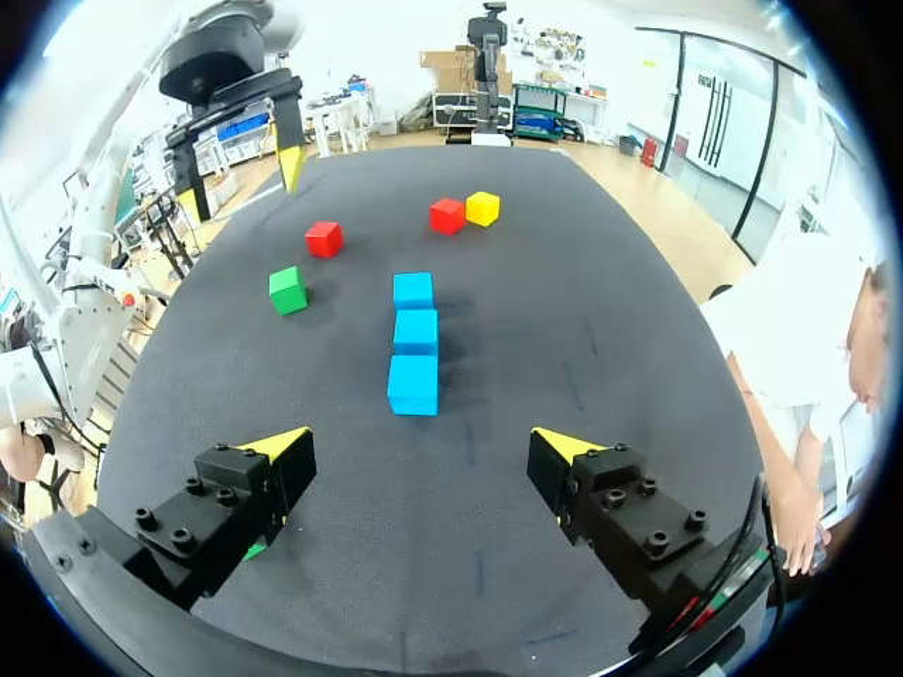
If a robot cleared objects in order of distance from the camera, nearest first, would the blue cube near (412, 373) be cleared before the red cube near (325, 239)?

yes

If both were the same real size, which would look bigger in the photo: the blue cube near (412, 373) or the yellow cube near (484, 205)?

the blue cube

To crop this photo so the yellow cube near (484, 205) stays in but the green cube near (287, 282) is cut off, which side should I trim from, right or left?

left

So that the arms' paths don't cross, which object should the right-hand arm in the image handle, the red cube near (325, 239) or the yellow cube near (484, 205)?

the yellow cube

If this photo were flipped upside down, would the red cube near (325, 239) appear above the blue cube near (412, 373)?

no

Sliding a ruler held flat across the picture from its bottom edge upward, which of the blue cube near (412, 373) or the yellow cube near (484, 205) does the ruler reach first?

the blue cube

